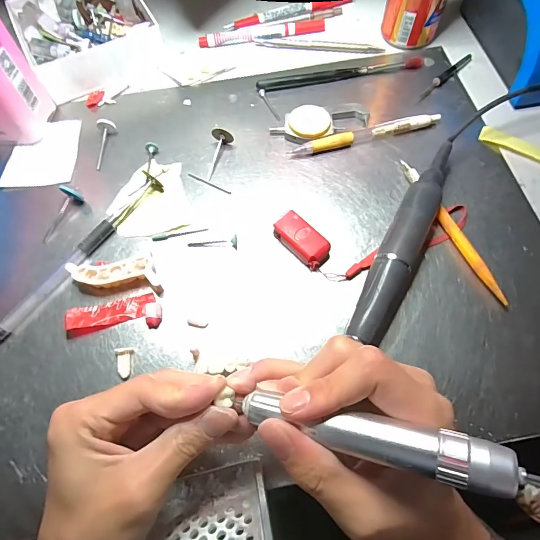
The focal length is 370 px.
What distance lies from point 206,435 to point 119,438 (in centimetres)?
4.7

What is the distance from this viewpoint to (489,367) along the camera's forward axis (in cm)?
25.1

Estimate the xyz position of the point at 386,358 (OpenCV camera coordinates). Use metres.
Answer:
(0.050, 0.038, 0.157)

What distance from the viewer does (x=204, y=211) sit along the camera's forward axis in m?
0.304

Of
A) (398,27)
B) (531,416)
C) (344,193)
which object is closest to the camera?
(531,416)

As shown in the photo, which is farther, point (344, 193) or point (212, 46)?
point (212, 46)

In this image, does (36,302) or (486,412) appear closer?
(486,412)

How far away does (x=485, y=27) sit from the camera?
0.374 metres

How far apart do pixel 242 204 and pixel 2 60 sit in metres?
0.223

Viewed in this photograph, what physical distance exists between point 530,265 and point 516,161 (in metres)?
0.103

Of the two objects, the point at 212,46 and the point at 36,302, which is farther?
the point at 212,46

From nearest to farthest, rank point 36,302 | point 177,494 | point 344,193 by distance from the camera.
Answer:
point 177,494 → point 36,302 → point 344,193

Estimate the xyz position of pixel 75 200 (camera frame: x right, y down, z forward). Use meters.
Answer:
(-0.163, -0.059, 0.307)

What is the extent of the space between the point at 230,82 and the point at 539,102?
0.983 ft

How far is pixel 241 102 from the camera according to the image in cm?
36.2

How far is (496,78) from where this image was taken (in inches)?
14.62

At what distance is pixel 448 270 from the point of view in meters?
0.278

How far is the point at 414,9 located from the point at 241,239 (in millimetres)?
285

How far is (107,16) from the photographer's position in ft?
1.294

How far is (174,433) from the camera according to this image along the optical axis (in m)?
0.182

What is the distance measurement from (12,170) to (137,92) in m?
0.139

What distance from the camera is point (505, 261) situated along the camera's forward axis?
283mm

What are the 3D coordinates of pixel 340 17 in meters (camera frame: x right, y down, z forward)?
(0.080, -0.286, 0.415)
